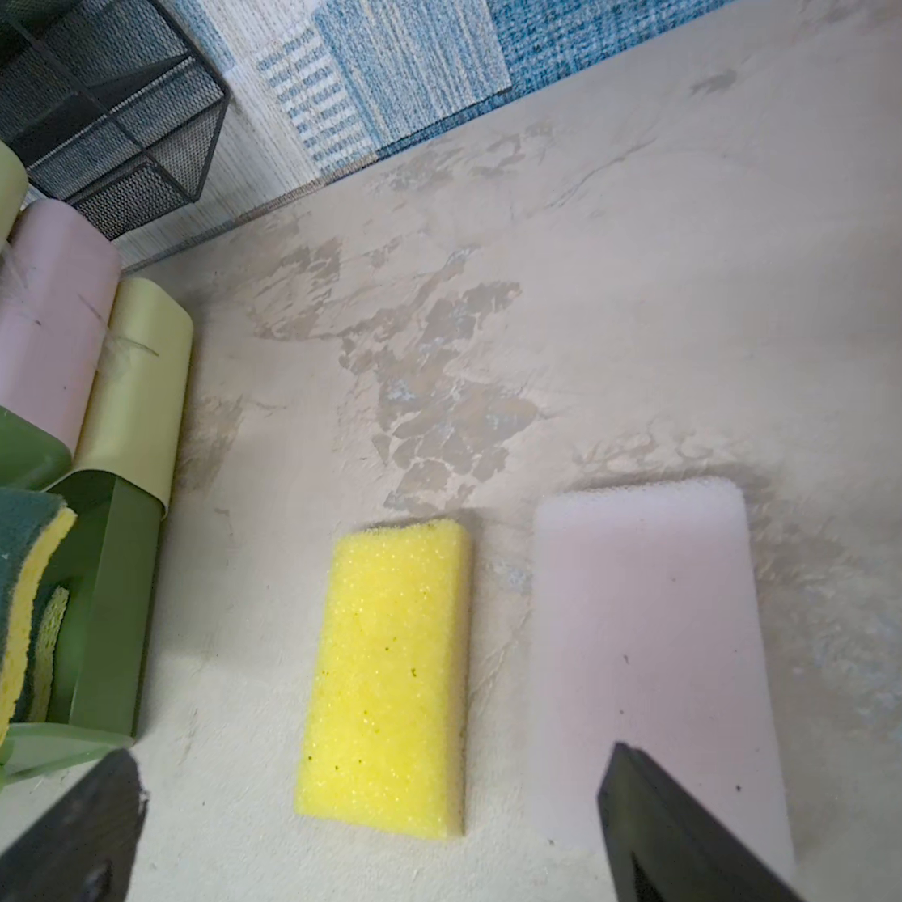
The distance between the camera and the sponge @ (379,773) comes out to 21.5 centimetres.
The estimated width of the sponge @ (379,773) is 6.8 centimetres.
